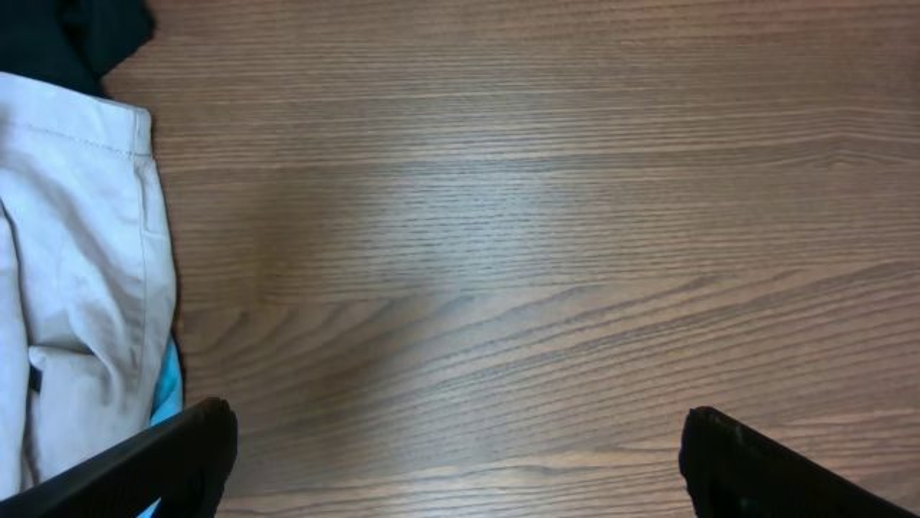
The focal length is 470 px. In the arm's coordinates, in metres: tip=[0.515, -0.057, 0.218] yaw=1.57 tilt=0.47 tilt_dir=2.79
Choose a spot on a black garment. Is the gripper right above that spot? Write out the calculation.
Black garment: at (74, 35)
Spot straight below the gripper: (404, 306)
Gap right in the image ≈ -0.187 m
Gap up in the image ≈ 0.157 m
Image right, in the arm's axes = (cos(yaw), sin(yaw)) = (cos(1.57), sin(1.57)) = (0.001, 1.000)
Image up, in the arm's axes = (-sin(yaw), cos(yaw)) = (-1.000, 0.001)
Move = gap right × image right + gap up × image up = -0.187 × (0.001, 1.000) + 0.157 × (-1.000, 0.001) = (-0.157, -0.187) m
New position = tip + move = (0.515, -0.057) + (-0.157, -0.187) = (0.358, -0.244) m
Distance to move = √((-0.157)² + (-0.187)²) = 0.244 m
Lined up (within 0.02 m)? 0.244 ≥ 0.02, so no
